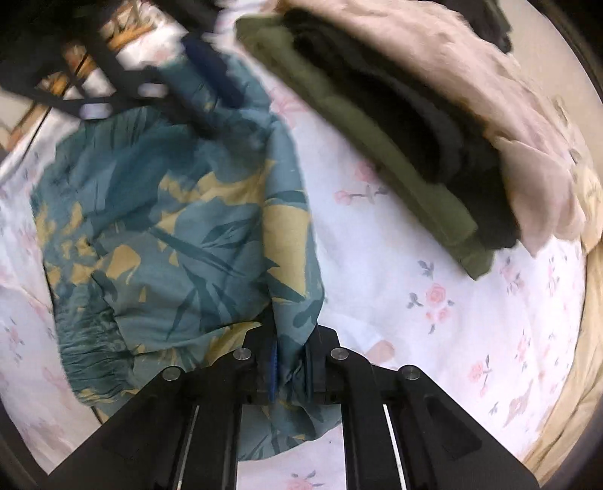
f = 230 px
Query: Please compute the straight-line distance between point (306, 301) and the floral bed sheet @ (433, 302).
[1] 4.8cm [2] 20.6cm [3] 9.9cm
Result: [3]
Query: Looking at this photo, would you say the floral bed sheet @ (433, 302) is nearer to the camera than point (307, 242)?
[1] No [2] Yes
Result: [1]
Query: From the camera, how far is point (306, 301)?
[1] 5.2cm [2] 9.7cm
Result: [2]
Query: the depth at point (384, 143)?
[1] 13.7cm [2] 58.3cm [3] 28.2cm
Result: [1]
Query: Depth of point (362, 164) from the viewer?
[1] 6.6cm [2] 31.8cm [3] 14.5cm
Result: [3]
